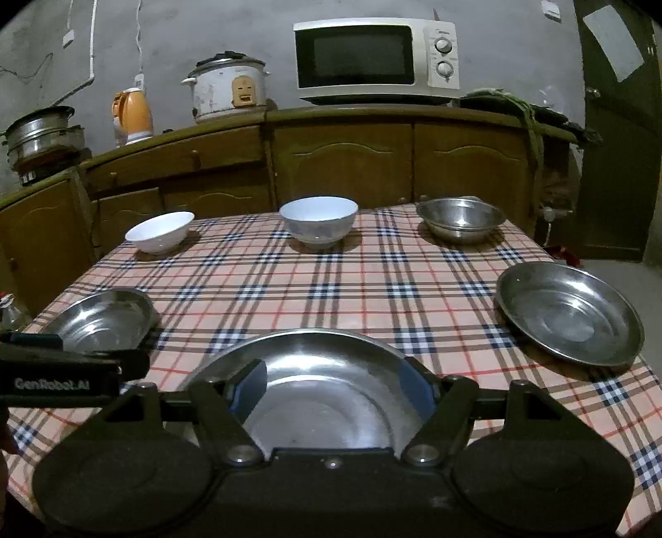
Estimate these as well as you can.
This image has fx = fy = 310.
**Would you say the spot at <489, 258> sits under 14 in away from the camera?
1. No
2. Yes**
1

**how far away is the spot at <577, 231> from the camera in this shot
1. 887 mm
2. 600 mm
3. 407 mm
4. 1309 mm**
4

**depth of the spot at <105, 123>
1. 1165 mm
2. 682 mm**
1

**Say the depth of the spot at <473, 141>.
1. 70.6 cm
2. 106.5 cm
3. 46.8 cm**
1

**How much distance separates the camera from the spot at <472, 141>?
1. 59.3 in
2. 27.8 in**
2

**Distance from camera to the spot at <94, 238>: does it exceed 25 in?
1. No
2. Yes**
2

